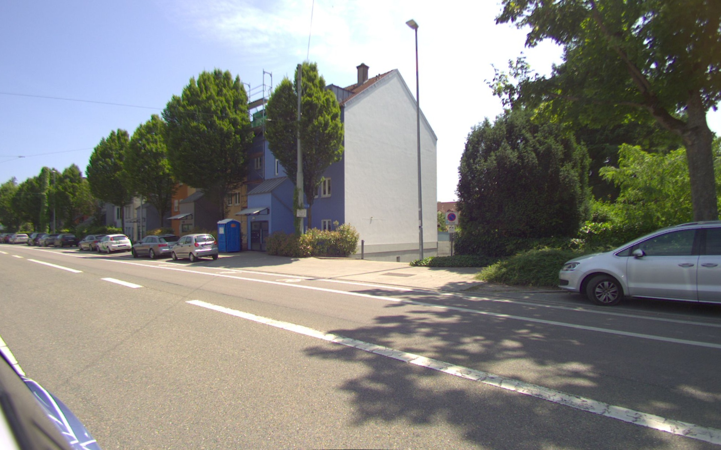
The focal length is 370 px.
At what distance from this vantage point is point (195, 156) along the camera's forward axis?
2602cm

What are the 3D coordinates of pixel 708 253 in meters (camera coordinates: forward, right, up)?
(6.72, 6.35, -0.53)

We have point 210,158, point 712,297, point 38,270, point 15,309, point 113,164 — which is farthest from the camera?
point 113,164

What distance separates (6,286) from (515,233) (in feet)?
55.8

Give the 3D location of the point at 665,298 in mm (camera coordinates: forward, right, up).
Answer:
(7097, 5886, -1383)

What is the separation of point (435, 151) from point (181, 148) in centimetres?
2010

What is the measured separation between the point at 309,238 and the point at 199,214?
53.0 feet

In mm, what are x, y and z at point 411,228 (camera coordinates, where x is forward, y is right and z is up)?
(29310, 4408, -398)

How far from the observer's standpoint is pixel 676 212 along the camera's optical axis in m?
13.4

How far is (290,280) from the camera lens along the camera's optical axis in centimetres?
1238

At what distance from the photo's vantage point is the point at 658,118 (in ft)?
32.7

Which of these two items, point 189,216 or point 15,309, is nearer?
point 15,309

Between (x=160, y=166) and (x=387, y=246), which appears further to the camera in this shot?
(x=160, y=166)

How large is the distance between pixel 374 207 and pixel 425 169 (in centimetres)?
749

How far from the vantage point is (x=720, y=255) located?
21.6 ft

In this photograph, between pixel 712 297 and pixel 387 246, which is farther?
pixel 387 246

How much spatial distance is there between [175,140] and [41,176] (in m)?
51.7

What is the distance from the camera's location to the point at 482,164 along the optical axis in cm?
1514

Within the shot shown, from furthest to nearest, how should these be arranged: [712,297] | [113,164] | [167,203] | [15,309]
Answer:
1. [113,164]
2. [167,203]
3. [15,309]
4. [712,297]

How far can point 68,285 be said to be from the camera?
10428 mm

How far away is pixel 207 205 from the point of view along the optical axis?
33145 mm

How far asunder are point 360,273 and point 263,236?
14743 mm

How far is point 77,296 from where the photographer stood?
8564 mm
